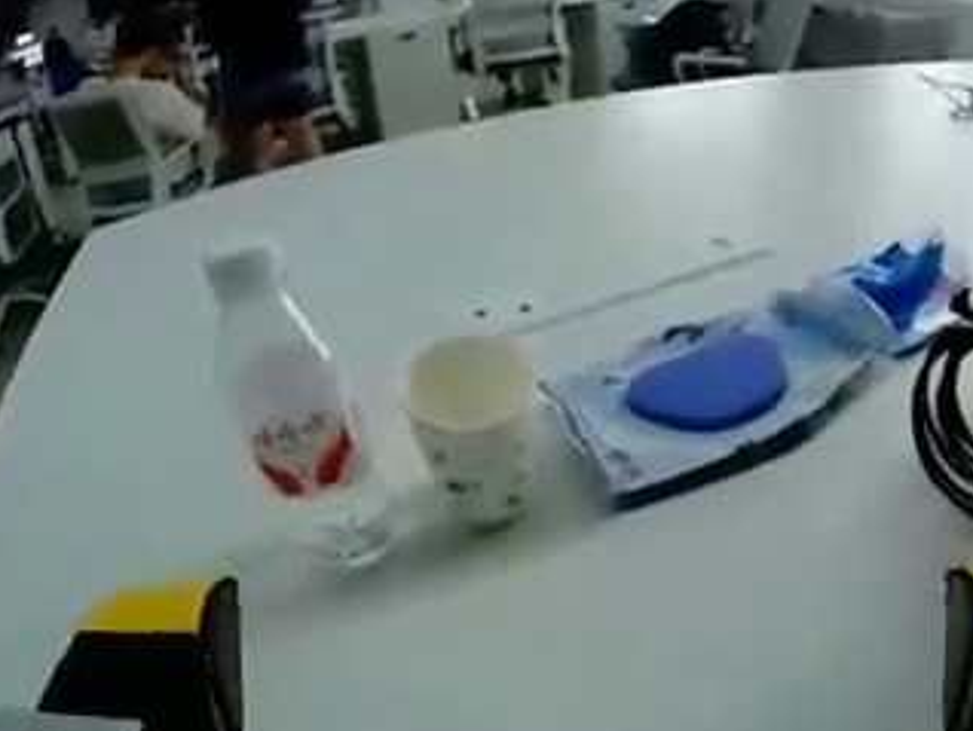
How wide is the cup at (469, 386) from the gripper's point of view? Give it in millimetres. The cup at (469, 386): about 55 millimetres.
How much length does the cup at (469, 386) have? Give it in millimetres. close to 96 millimetres
